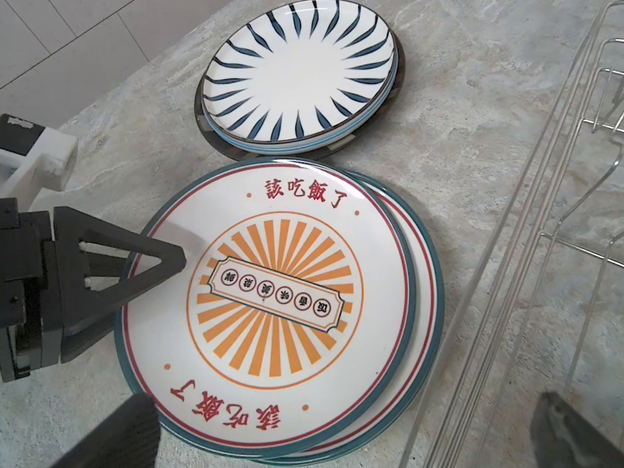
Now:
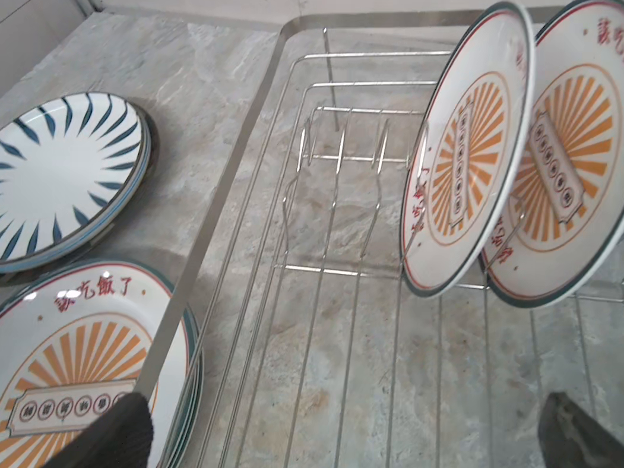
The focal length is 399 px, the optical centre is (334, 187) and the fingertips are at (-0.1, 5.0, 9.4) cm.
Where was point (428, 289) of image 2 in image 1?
out of view
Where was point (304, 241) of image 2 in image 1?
[561, 217]
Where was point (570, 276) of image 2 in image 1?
out of view
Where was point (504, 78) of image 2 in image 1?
out of view
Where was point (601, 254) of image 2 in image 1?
out of view
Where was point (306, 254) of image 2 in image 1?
[563, 232]
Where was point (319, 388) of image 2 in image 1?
[569, 387]
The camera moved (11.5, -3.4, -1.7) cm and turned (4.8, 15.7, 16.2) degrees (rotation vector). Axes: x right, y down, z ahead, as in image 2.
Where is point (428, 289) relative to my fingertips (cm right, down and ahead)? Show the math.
In image 1: out of view, so can't triangulate
Depth by eye ≈ 24.2 cm
Right of the camera ≈ 5.7 cm
Down from the camera ≈ 5.8 cm
From the fingertips = (right, down, depth) − fingertips = (5.7, 5.8, 24.2) − (-0.1, 5.0, 9.4) = (5.8, 0.8, 14.8) cm
Is that point where the fingertips would close? no
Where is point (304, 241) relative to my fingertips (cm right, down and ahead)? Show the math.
In image 1: (561, 217)
Lens distortion: small
Without the rotation = (561, 217) rotated by (-4.8, -15.7, -16.2) degrees = (439, 202)
Shift in x = 439 − 304 = 135 px
Pixels from centre = 439 − 334 = 105 px
Depth = (focal length × move right − pixels from centre × move ahead) / shift = (399 × 11.5 − 105 × (-1.7)) / 135 = (4588.5 − (-178.5)) / 135 = 4767 / 135 = 35.3 cm
Right of the camera ≈ -2.6 cm
Down from the camera ≈ 4.4 cm
From the fingertips = (right, down, depth) − fingertips = (-2.6, 4.4, 35.3) − (-0.1, 5.0, 9.4) = (-2.5, -0.6, 25.9) cm
Is that point where the fingertips would close? no
